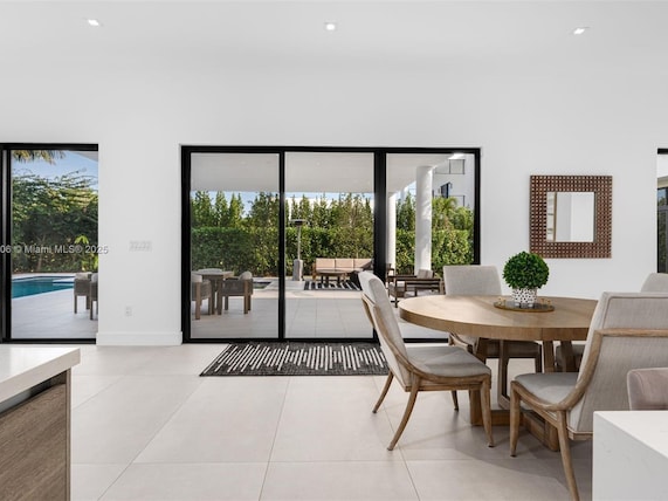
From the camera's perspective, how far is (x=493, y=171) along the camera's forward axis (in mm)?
4496

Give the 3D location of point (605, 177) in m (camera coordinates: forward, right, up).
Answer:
(4.45, 3.00, 0.81)

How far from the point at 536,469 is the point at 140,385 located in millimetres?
2840

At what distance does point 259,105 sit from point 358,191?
145 cm

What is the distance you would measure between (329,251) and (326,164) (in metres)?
1.00

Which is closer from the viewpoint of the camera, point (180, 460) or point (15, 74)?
point (180, 460)

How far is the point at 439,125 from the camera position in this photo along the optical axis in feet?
14.7

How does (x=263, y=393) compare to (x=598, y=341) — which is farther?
(x=263, y=393)

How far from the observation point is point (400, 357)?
220cm

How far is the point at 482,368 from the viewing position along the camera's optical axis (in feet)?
7.55

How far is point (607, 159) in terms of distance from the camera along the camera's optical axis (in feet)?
14.7

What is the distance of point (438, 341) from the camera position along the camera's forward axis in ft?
15.2

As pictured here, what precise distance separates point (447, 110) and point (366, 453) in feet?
12.0

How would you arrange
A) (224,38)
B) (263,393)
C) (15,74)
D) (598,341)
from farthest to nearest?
(15,74) > (224,38) > (263,393) > (598,341)

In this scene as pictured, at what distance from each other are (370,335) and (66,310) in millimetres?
3534

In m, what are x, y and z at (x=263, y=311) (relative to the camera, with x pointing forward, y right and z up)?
(4.64, -0.81, -0.71)

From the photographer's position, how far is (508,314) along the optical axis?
231 cm

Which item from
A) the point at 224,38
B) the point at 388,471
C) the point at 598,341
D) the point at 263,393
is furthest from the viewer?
the point at 224,38

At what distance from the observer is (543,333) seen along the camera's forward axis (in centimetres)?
196

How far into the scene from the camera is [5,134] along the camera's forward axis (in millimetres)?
4355

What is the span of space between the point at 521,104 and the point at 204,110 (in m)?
3.52

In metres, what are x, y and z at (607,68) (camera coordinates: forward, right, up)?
(4.27, 2.90, 1.93)

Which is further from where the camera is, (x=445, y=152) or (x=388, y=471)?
(x=445, y=152)
